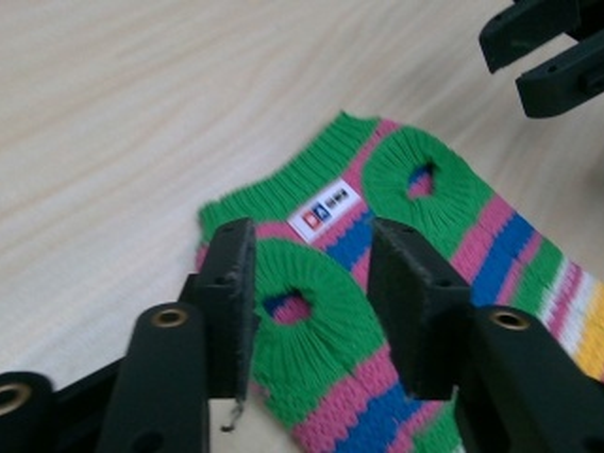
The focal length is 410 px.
Operator: Estimate the camera's range to the spot at (136,123). No need to be exact. Reply in plain English.
Robot: Depth: 0.20 metres.
Operator: Estimate the camera's range to the small white label at pixel (327,210). No need to be exact. Reply in plain English.
Robot: Depth: 0.19 metres.
Operator: Estimate the camera's range to the spot at (406,87). No need to be exact. Reply in plain English.
Robot: Depth: 0.27 metres.
Operator: Estimate the camera's range to the spot at (478,397). No need to be exact. Reply in plain English.
Robot: Depth: 0.07 metres.
Operator: Estimate the camera's range to the spot at (410,318). No need to be exact. Reply in plain English.
Robot: Depth: 0.08 metres.
Operator: Estimate the camera's range to the spot at (416,74). No need to be exact. Reply in plain English.
Robot: Depth: 0.28 metres.
Operator: What's the camera depth reading for the spot at (146,83)? No need to be exact. Reply in plain English.
Robot: 0.22 metres.
